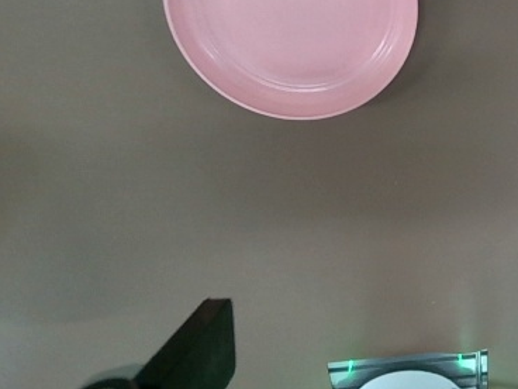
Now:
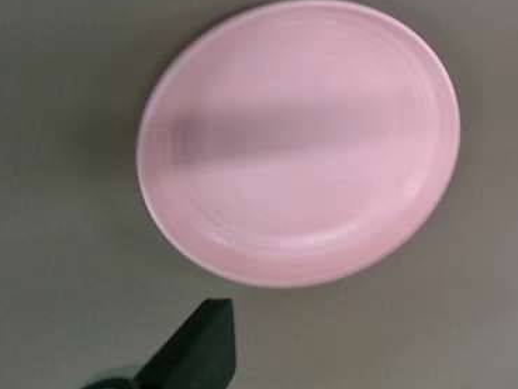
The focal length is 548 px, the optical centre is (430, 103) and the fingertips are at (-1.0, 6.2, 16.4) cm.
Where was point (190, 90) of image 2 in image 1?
out of view
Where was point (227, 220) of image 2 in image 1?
[232, 53]
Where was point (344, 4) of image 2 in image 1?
out of view
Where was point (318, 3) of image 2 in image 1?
out of view
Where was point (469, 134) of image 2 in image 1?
[442, 4]
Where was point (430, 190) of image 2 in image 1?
[400, 50]
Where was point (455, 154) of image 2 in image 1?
[416, 18]
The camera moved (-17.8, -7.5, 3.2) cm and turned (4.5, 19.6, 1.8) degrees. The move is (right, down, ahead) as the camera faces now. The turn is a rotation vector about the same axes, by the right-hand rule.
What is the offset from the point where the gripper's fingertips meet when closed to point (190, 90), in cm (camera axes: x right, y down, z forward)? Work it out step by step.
Match in image 1: out of view, so can't triangulate
Estimated depth ≈ 31.4 cm
Right of the camera ≈ -13.9 cm
Down from the camera ≈ -0.7 cm
Offset = (right, down, depth) - fingertips = (-13.9, -0.7, 31.4) - (-1.0, 6.2, 16.4) = (-12.9, -6.9, 15.0) cm
Would the fingertips close on that exact spot? no
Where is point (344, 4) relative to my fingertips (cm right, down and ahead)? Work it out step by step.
Match in image 1: out of view, so can't triangulate
Estimated depth ≈ 31.6 cm
Right of the camera = (x - centre x) * depth / focal length = (344 - 430) * 31.6 / 548 = -5.0 cm
Down from the camera = (y - centre y) * depth / focal length = (4 - 103) * 31.6 / 548 = -5.7 cm
Offset = (right, down, depth) - fingertips = (-5.0, -5.7, 31.6) - (-1.0, 6.2, 16.4) = (-4.0, -11.9, 15.2) cm
Would the fingertips close on that exact spot? no
